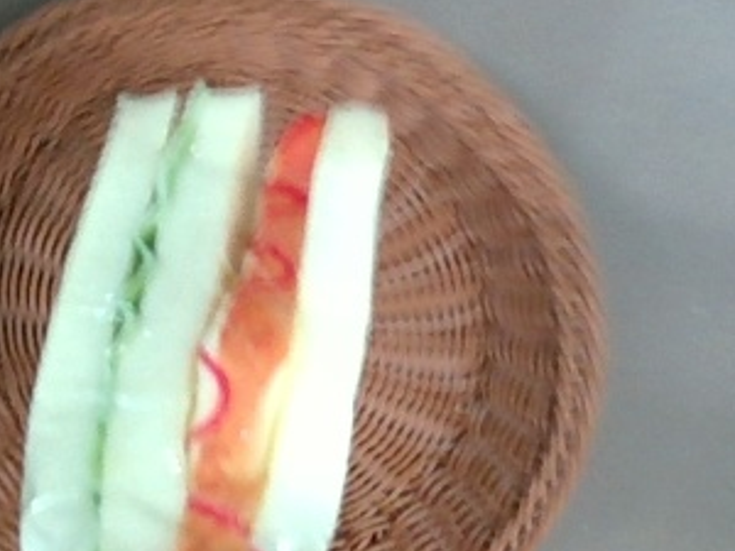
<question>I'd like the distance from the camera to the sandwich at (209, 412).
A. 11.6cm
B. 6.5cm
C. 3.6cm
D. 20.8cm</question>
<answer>A</answer>
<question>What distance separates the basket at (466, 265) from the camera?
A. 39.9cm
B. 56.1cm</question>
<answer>A</answer>
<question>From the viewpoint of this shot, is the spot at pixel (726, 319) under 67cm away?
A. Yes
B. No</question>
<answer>A</answer>
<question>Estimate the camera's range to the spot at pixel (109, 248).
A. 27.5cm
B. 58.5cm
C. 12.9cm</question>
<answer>C</answer>
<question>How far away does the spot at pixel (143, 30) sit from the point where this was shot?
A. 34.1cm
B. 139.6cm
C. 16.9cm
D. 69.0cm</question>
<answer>A</answer>
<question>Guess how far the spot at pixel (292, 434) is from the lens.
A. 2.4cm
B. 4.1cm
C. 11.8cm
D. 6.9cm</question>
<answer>C</answer>
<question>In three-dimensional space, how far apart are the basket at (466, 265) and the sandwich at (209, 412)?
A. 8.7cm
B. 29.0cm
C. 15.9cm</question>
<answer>B</answer>
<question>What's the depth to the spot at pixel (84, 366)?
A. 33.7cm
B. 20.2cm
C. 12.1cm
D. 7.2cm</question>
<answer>C</answer>
